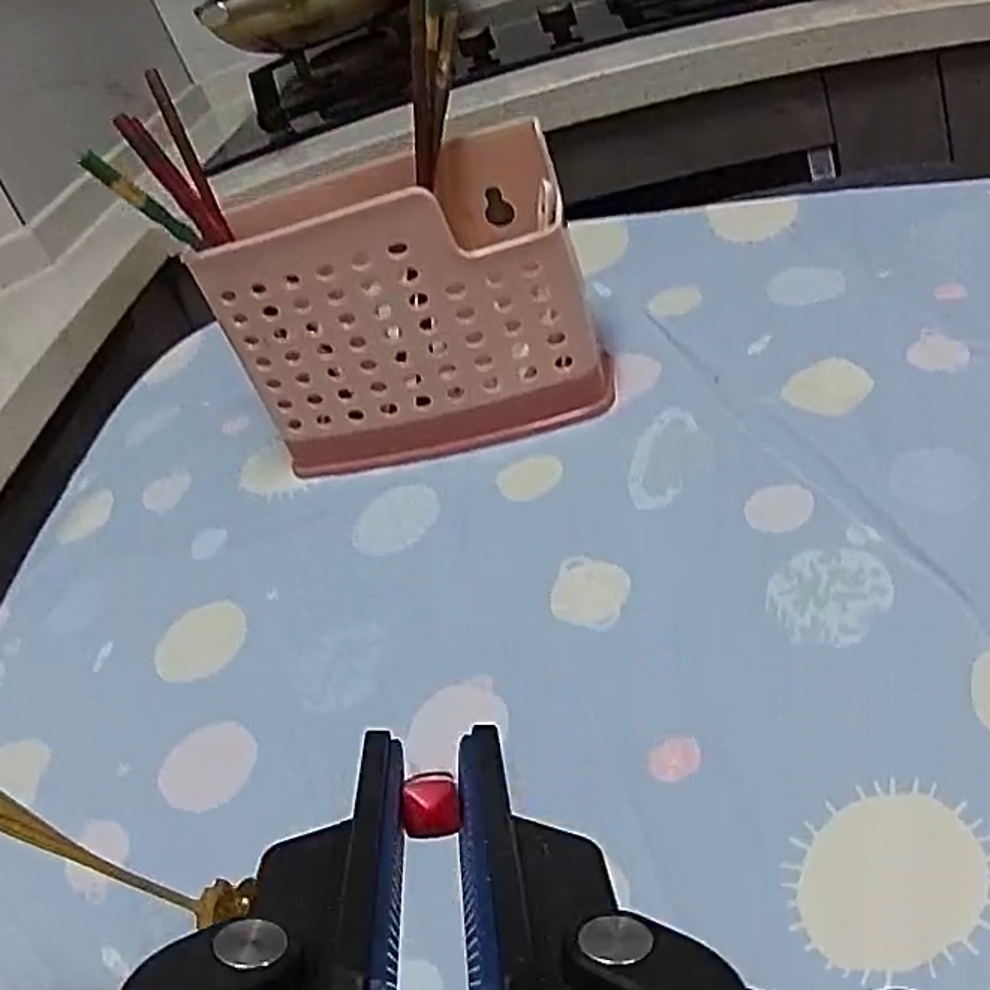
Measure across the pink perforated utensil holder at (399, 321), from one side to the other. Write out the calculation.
Actual size ~ 16.0 cm
Edges: (356, 168), (437, 454)
Apparent size = sqrt((437 - 356)**2 + (454 - 168)**2) = 297 px
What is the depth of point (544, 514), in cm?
42.9
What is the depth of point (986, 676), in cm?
28.1
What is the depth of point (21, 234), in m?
0.907
